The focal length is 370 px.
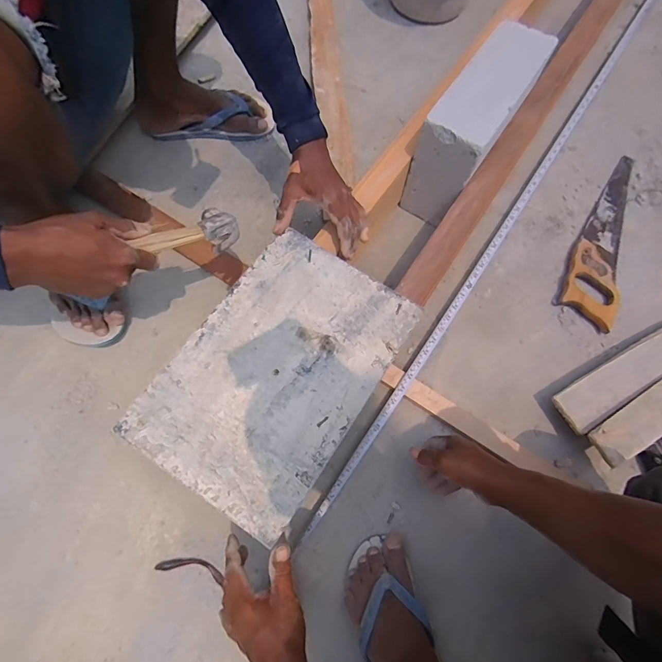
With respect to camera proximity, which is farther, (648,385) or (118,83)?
(118,83)

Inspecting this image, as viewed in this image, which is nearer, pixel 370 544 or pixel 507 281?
pixel 370 544

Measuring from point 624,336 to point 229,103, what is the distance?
0.869 metres

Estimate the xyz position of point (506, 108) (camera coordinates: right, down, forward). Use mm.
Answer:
(266, -334, 579)

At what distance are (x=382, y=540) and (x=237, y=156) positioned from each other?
0.757 meters

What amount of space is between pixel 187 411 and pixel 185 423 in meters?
0.015

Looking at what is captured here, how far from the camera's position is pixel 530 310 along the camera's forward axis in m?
0.682

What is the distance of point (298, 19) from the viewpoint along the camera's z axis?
36.36 inches

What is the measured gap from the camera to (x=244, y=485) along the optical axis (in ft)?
1.439

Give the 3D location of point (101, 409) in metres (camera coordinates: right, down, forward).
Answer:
(-0.369, 0.128, 0.605)

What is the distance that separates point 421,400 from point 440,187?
367 mm

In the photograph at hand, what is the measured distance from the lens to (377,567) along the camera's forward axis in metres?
0.514

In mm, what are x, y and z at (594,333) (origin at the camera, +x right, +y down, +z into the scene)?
(475, 7, 666)

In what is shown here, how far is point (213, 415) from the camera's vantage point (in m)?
0.466

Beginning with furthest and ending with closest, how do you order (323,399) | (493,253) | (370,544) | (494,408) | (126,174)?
(126,174)
(493,253)
(494,408)
(370,544)
(323,399)

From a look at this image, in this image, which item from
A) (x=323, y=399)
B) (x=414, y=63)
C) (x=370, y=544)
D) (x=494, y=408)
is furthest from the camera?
(x=414, y=63)

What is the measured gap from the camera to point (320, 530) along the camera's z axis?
54.7cm

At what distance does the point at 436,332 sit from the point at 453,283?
0.386ft

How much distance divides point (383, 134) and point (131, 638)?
3.249 ft

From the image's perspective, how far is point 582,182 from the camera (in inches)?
31.08

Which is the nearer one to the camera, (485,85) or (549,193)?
(485,85)

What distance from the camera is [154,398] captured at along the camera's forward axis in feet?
1.554

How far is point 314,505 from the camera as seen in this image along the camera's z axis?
22.08 inches
